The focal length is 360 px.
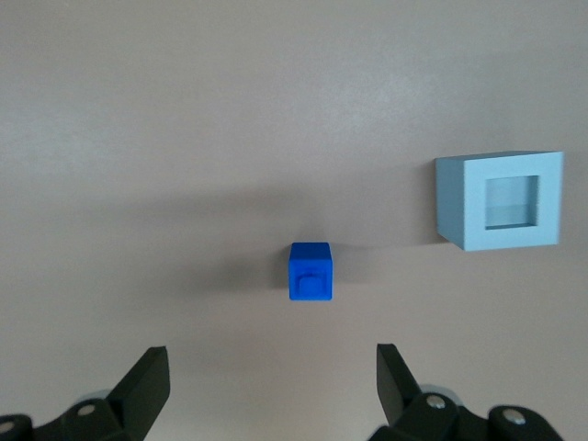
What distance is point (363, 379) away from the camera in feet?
1.53

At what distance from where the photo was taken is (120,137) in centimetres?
41.1

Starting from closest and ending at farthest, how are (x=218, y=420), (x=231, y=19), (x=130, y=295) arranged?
(x=231, y=19) < (x=130, y=295) < (x=218, y=420)

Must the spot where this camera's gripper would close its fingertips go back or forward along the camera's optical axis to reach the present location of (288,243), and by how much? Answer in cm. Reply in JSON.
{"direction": "forward", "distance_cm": 27.8}

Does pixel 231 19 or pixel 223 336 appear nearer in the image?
pixel 231 19

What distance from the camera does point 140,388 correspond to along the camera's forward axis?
114mm

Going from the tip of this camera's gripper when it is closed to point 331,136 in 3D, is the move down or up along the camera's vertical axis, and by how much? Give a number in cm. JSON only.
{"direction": "up", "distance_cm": 15.0}

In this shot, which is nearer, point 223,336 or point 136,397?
point 136,397

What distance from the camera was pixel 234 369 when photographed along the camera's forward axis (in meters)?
0.47

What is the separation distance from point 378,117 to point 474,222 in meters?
0.15

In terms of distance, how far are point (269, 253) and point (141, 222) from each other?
161 mm

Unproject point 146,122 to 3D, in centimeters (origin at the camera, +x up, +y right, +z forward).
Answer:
(11.4, -17.5, 40.7)

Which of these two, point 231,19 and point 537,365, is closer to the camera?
point 231,19

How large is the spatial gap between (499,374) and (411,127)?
341 millimetres

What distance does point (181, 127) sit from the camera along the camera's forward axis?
0.41 metres

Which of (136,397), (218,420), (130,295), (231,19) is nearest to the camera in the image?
(136,397)

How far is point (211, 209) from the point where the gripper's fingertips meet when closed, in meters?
0.29

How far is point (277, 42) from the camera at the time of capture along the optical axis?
385 millimetres

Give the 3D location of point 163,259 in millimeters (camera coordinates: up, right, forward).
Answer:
(-48, -169, 441)

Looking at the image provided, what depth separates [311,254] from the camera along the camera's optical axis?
389mm

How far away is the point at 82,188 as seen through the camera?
0.42 meters

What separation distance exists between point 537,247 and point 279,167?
1.068 ft

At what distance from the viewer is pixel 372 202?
0.42 meters

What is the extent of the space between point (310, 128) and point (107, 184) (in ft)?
0.82

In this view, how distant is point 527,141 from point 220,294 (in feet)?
1.34

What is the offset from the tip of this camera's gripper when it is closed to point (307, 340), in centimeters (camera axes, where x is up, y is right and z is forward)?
(-10.1, 2.2, 30.3)

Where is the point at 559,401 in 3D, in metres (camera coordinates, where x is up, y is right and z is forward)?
(-0.239, 0.347, 0.465)
